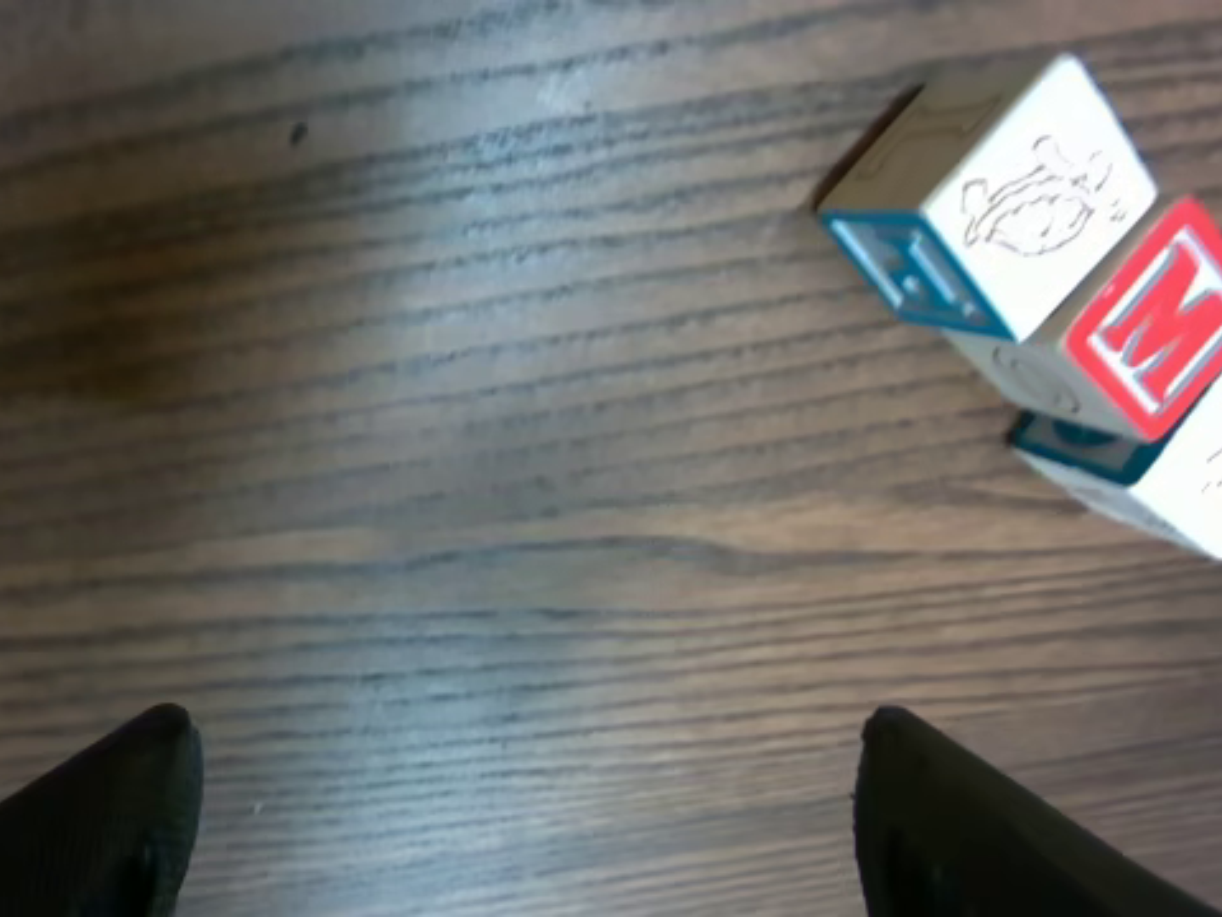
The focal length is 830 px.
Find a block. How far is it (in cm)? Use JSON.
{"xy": [996, 192], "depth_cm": 12.0}
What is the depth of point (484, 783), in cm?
16.6
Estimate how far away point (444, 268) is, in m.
0.136
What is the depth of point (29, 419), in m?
0.129
